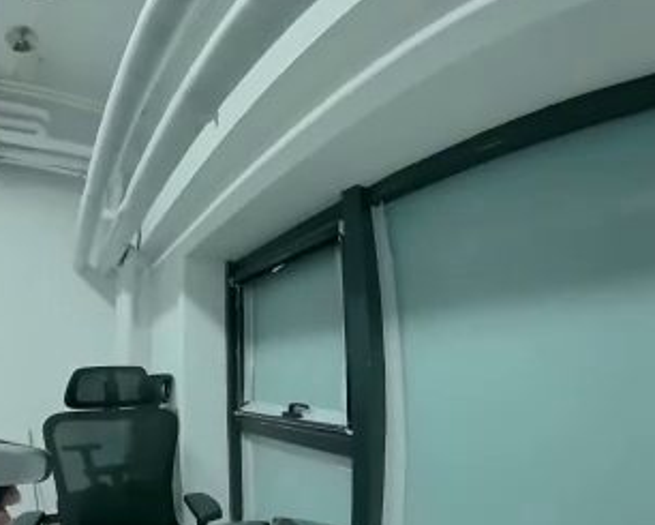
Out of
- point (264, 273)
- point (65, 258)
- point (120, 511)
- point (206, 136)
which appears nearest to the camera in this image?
point (120, 511)

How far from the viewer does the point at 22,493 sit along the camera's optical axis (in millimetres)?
1225

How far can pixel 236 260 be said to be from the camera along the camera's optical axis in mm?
1854

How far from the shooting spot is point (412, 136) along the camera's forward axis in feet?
3.232

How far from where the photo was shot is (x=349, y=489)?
1019 millimetres

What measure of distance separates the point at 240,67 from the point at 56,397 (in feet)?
7.771

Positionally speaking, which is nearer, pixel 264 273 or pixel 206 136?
pixel 206 136

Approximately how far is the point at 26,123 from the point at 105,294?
1434 millimetres

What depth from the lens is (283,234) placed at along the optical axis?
1574 millimetres

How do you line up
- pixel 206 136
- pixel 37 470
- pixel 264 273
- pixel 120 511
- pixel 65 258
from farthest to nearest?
pixel 65 258 → pixel 264 273 → pixel 206 136 → pixel 120 511 → pixel 37 470

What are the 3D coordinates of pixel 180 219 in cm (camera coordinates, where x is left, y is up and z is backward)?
(81.3, 27.2, -175.9)

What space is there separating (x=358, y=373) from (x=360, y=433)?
0.667ft

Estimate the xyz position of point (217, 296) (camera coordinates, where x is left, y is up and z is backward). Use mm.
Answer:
(617, -176, -1753)

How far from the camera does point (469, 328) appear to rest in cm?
92.0

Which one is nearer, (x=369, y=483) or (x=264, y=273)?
(x=369, y=483)

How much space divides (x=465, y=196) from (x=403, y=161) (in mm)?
229

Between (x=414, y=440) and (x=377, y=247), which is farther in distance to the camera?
(x=377, y=247)

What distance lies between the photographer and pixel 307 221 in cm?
146.3

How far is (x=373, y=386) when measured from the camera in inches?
39.84

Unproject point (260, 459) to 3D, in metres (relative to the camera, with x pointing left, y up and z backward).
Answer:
(0.335, -1.008, -1.430)

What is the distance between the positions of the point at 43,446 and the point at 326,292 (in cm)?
225.2

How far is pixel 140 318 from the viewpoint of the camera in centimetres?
199.4

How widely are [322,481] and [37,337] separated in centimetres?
222.1
